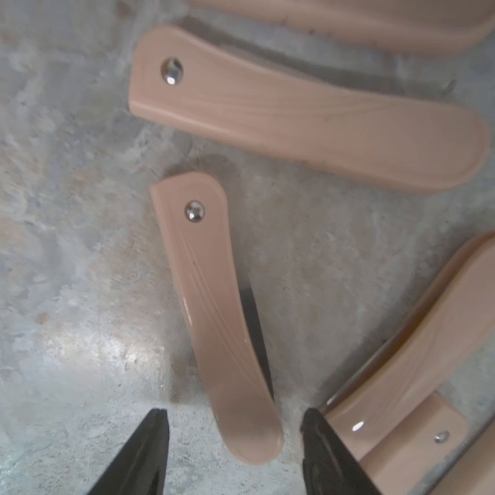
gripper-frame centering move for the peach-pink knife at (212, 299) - 7mm left, 38mm up.
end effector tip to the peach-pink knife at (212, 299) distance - 40mm.
